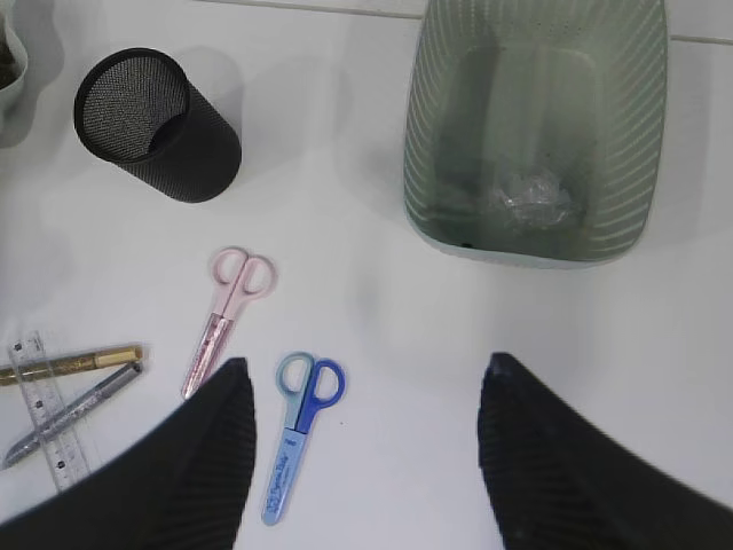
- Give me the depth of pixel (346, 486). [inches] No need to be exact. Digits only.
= 16
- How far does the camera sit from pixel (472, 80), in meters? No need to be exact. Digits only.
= 0.46
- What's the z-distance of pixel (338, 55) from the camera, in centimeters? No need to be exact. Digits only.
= 48
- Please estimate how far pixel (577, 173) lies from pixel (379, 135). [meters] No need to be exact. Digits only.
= 0.16
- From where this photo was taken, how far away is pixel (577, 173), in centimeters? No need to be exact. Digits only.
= 43
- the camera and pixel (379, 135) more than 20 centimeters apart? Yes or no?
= yes
